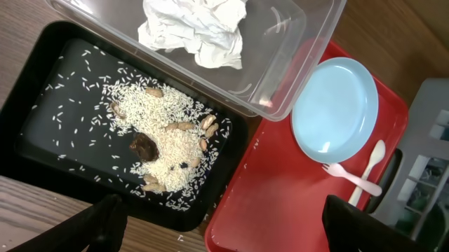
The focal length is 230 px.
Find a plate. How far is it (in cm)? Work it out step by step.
Position in the image: (334, 110)
Opposite edges: (310, 158), (363, 65)
Size in the image = √((363 − 310)² + (158 − 65)²) = 107 px
Physical size ≈ 18.6 cm
Depth = focal length × physical size / size in the image = 230 × 18.6 / 107 = 40.0 cm
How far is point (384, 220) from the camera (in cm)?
43.7
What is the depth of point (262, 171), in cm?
39.0
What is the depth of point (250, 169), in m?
0.38
